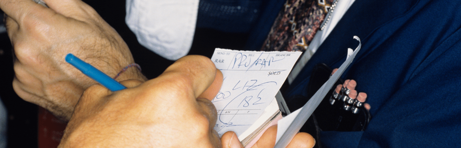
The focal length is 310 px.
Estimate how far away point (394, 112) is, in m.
0.415
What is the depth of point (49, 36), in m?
0.385
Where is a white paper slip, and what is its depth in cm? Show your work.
Pixel: (248, 85)
Endpoints: (215, 129), (272, 52)
Apparent span = √((272 - 215)² + (129 - 52)²) = 96 px
Actual span ≈ 10.9 cm
Distance from the camera = focal length · actual span / apparent span = 310 · 10.9 / 96 = 35.2 cm
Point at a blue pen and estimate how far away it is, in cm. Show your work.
Pixel: (94, 73)
Endpoints: (65, 56), (121, 89)
Apparent span = √((121 - 65)² + (89 - 56)²) = 65 px
Actual span ≈ 6.1 cm
Distance from the camera = focal length · actual span / apparent span = 310 · 6.1 / 65 = 29.1 cm
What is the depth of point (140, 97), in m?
0.237
